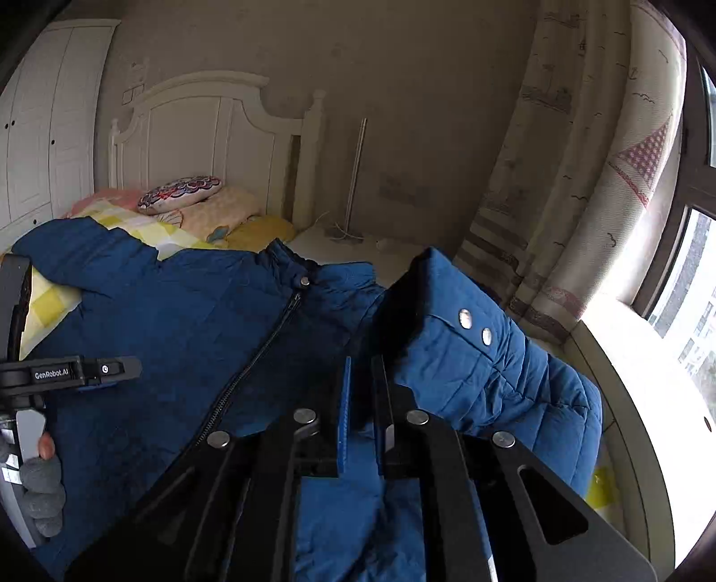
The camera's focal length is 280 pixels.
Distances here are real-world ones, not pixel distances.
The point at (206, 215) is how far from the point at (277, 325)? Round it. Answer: Roughly 78 cm
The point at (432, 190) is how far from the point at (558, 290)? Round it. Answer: Roughly 75 cm
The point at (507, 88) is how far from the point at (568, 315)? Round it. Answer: Roughly 91 cm
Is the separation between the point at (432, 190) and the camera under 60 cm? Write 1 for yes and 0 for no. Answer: 0
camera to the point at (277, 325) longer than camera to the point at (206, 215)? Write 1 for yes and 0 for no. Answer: 0
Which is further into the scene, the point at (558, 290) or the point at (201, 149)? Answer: The point at (201, 149)
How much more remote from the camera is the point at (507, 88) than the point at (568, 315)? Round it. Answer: Roughly 34 cm
